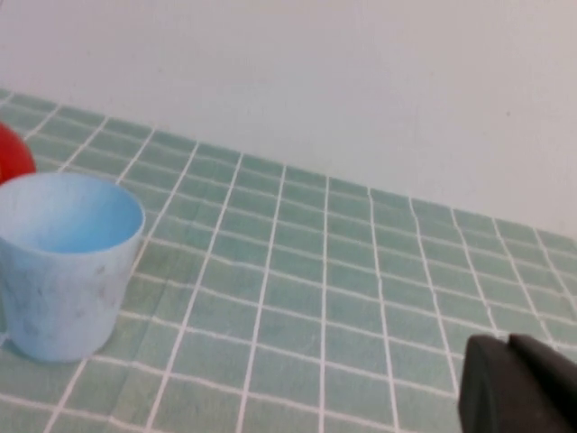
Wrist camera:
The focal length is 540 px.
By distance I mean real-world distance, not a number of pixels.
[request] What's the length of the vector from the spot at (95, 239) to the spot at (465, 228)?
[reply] about 40.9 centimetres
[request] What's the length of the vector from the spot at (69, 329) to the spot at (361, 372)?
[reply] about 19.3 centimetres
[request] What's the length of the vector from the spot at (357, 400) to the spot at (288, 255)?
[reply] about 15.1 centimetres
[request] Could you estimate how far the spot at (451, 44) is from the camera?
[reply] about 53.0 centimetres
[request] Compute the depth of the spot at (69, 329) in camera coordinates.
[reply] about 30.1 centimetres
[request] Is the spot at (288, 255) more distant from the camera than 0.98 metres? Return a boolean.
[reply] false
